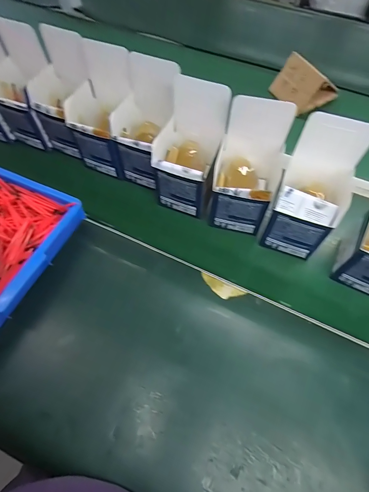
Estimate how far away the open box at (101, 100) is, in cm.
47.7
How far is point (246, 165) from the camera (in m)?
0.370
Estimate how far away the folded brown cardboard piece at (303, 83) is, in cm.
60.4
